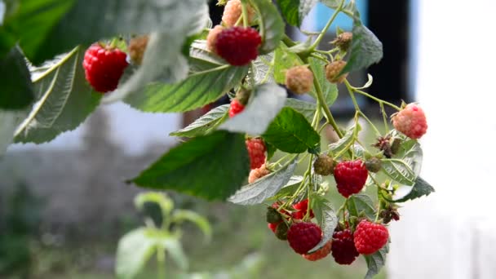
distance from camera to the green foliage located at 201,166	450 mm
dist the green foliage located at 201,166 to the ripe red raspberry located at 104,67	73 mm
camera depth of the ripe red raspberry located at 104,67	484 mm
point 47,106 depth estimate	510 mm
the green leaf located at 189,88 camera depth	511 mm
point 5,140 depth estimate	479 mm
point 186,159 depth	450 mm
